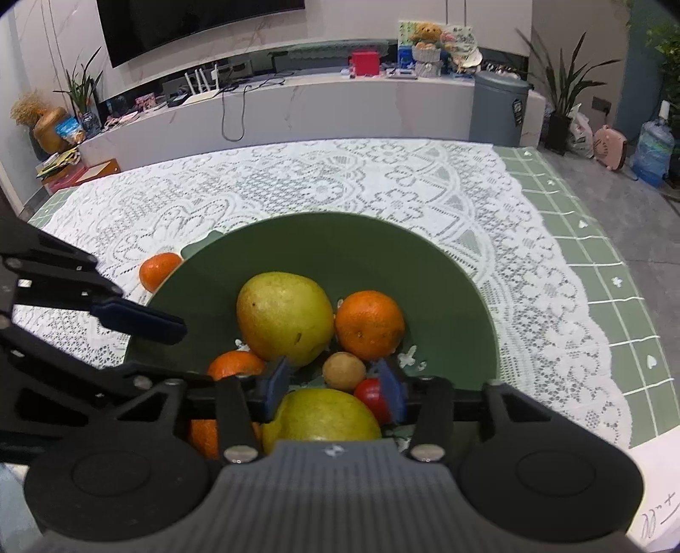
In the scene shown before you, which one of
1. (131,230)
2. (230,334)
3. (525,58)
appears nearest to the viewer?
(230,334)

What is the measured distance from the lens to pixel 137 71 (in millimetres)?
1351

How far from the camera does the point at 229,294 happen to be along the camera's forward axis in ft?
0.728

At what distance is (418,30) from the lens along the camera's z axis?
1.183 meters

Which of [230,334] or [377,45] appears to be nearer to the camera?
[230,334]

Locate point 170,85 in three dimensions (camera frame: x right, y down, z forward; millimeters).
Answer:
(-1002, -1216, 1457)

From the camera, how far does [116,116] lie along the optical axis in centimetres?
157.1

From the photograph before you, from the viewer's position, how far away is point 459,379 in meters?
0.162

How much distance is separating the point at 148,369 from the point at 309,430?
3.05 inches

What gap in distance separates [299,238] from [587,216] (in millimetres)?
392

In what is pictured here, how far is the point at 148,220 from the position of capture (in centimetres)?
39.5

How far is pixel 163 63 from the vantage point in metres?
1.339

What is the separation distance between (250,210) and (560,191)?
0.435 metres

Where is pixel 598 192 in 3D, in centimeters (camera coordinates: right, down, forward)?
(129.0, -46.0, 111.4)

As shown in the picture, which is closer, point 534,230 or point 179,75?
point 534,230

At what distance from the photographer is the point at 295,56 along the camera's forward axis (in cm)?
140.3

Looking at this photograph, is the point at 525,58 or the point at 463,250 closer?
the point at 463,250

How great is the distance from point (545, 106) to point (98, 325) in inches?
74.70

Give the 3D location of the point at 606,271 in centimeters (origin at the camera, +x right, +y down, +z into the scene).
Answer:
(30.3, -1.7, 26.0)

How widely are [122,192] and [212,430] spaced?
53.9 cm

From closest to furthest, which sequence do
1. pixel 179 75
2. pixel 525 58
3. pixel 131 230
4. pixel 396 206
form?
pixel 396 206, pixel 131 230, pixel 525 58, pixel 179 75

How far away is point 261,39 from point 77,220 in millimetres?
1459

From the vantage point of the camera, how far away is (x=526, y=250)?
29.1 centimetres
